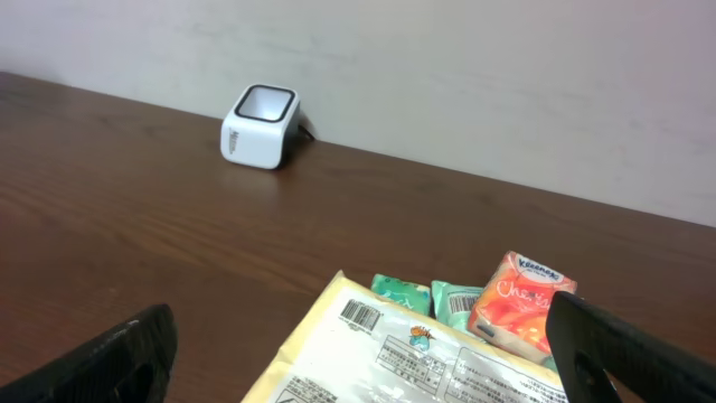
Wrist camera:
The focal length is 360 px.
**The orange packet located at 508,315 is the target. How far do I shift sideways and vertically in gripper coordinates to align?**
Right by 10.2 centimeters, down by 10.0 centimeters.

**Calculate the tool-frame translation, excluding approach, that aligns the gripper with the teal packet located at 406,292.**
Right by 4.2 centimeters, down by 12.3 centimeters.

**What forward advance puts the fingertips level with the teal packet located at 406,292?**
16.9 centimeters.

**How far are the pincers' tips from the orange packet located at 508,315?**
18.5 centimeters.

